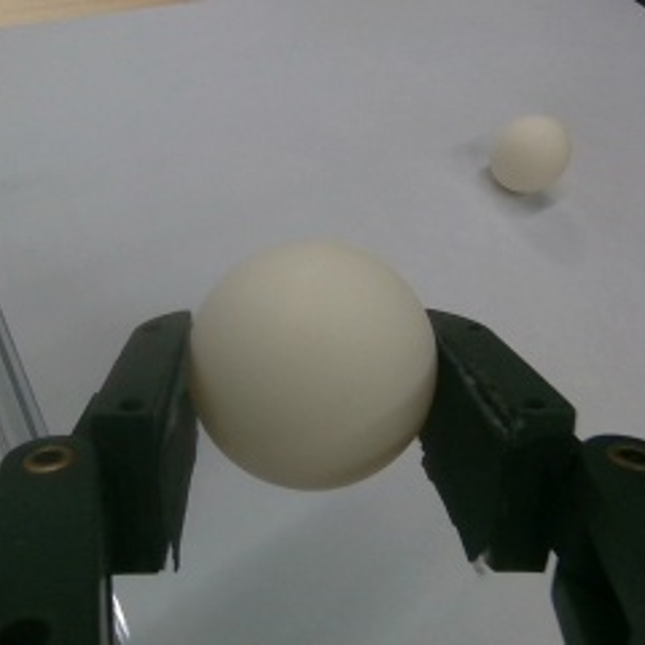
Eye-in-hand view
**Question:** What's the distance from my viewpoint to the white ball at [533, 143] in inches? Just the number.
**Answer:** 11.4

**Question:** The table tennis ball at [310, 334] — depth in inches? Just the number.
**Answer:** 2.7

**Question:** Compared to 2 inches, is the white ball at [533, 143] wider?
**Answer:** no

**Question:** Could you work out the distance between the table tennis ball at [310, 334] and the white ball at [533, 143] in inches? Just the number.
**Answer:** 10.7

